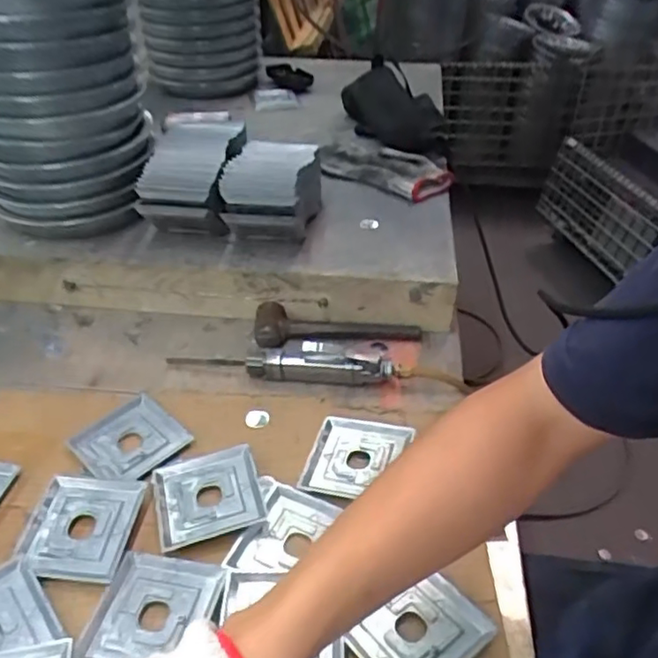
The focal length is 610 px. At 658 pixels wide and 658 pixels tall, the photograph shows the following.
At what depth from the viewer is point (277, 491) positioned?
53.3 cm

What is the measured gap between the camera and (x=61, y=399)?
630mm

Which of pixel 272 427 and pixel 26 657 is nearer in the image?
pixel 26 657

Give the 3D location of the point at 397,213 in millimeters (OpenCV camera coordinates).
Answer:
(86, -147, 772)

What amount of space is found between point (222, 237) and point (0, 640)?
44.9 centimetres

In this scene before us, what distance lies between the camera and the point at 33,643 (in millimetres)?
439

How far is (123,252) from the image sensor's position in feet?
2.330

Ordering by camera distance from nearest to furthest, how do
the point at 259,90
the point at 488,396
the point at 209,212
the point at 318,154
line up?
the point at 488,396, the point at 209,212, the point at 318,154, the point at 259,90

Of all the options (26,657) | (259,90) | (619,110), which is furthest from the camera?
(619,110)

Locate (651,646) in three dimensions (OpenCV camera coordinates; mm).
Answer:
(234, 230, 444)

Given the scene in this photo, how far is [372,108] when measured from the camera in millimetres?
927

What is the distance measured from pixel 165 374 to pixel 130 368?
0.042 metres

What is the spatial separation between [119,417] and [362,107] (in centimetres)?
59.8

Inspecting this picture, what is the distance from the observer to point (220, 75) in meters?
1.021

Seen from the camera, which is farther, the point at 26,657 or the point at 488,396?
the point at 26,657

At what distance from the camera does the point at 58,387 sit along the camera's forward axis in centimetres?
64.6

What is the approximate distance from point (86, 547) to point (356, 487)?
8.90 inches

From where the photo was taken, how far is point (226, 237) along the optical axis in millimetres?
720

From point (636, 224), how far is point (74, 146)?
56.51 inches

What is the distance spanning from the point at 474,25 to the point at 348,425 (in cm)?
164.4

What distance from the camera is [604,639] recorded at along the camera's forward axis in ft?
1.495

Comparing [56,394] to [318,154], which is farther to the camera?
[318,154]

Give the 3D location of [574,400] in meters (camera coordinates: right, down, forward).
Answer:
(0.134, 0.039, 0.333)
